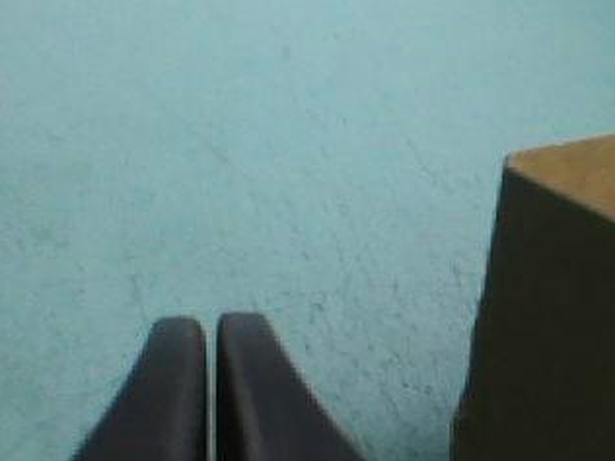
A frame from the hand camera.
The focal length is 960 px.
Input: hey which is further back, the spot at pixel (x=4, y=314) or the spot at pixel (x=207, y=195)
Output: spot at pixel (x=207, y=195)
Input: Which has the lower depth value, the spot at pixel (x=55, y=86) or the spot at pixel (x=343, y=26)?
Output: spot at pixel (x=55, y=86)
Input: I'm checking: the spot at pixel (x=123, y=49) further than 260mm from the camera?
Output: Yes
Input: Now determine: the spot at pixel (x=242, y=397) or the spot at pixel (x=129, y=35), which is farther from the camera?
Output: spot at pixel (x=129, y=35)
